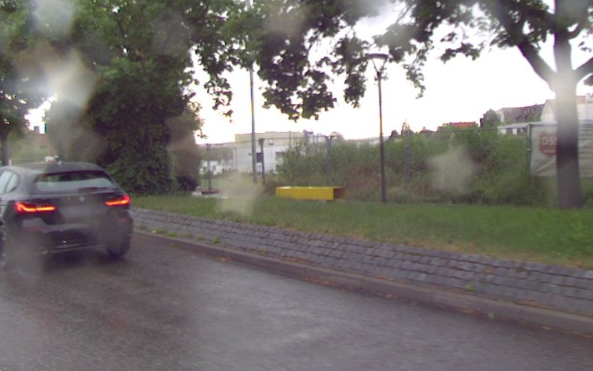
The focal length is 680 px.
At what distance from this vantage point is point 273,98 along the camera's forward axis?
11157 millimetres

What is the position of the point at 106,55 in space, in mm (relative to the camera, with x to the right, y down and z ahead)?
(-4572, -3033, 16267)

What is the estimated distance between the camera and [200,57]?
1656 cm

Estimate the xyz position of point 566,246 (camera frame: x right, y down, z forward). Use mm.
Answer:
(2799, 607, 7061)

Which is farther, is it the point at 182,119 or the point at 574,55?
the point at 182,119

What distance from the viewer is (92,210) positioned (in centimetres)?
869

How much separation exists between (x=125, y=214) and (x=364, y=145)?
1369 centimetres

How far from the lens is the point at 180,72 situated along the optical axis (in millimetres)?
15355

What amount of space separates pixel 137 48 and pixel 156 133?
278cm

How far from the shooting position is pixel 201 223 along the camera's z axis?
1170cm

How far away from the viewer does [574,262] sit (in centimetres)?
657

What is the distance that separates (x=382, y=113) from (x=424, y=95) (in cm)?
201

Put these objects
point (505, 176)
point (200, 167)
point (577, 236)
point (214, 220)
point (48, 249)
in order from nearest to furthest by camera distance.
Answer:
point (577, 236), point (48, 249), point (214, 220), point (505, 176), point (200, 167)

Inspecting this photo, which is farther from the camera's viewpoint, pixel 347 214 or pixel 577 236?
pixel 347 214

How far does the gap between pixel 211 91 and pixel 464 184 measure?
714 centimetres

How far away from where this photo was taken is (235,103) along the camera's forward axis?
15.4 metres

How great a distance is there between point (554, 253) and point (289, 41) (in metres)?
5.49

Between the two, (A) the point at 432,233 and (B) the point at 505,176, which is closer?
(A) the point at 432,233

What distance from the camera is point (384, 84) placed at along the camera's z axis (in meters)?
15.5

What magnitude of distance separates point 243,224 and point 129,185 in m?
2.56

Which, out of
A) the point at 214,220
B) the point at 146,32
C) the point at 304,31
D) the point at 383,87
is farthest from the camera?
the point at 146,32

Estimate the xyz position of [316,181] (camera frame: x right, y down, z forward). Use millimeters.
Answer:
(680, -152, 22382)

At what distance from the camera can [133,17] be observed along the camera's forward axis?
17567 millimetres
